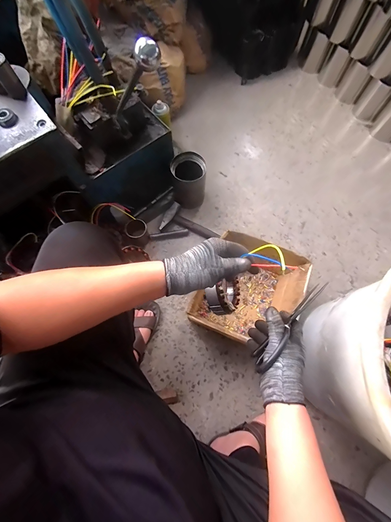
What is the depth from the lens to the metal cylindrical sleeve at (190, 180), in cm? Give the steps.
Edge pixels: (188, 151), (188, 209)
True size across the view ≈ 20.9 cm
Size in the image = 209 - 151 = 58 px
Focal length ≈ 250 px
Depth = focal length · true size / size in the image = 250 · 20.9 / 58 = 90.1 cm
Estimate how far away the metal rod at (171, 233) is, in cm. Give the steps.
Edge pixels: (149, 236), (189, 232)
True size across the view ≈ 14.7 cm
Size in the image = √((189 - 149)² + (236 - 232)²) = 40 px
Depth = focal length · true size / size in the image = 250 · 14.7 / 40 = 91.9 cm
